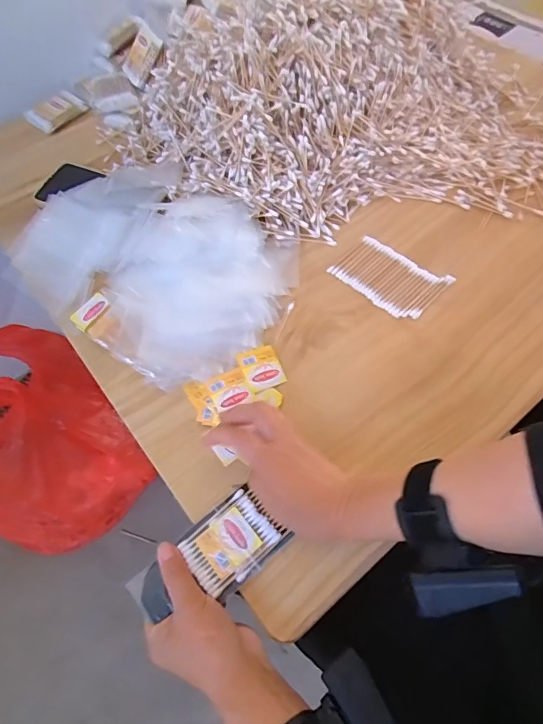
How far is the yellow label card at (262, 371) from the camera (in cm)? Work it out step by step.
Opposite edges: (252, 349), (271, 388)
True size ≈ 4.4 cm
Size in pixels = sqrt((271 - 252)^2 + (388 - 349)^2) = 43 px
Focal length ≈ 430 px
Distance = focal length * true size / size in pixels = 430 * 4.4 / 43 = 44.0 cm
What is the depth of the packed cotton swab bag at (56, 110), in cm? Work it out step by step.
Opposite edges: (33, 126), (79, 97)
True size ≈ 8.2 cm
Size in pixels = sqrt((79 - 33)^2 + (126 - 97)^2) = 54 px
Distance = focal length * true size / size in pixels = 430 * 8.2 / 54 = 65.3 cm
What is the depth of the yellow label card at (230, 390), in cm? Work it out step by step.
Opposite edges: (211, 408), (254, 392)
True size ≈ 4.6 cm
Size in pixels = sqrt((254 - 211)^2 + (408 - 392)^2) = 46 px
Distance = focal length * true size / size in pixels = 430 * 4.6 / 46 = 43.0 cm
